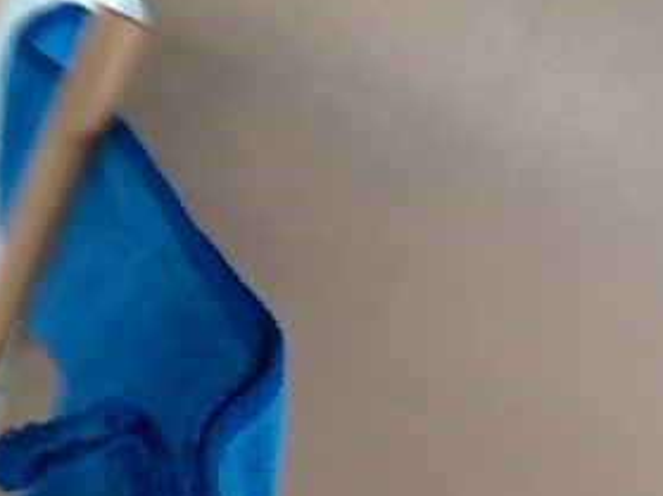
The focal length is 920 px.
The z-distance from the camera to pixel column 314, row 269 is 0.427 m.
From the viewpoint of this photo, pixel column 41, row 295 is 0.271 m away.
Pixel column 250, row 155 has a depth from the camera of 0.396 m.
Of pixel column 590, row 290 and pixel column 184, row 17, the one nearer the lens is pixel column 184, row 17.
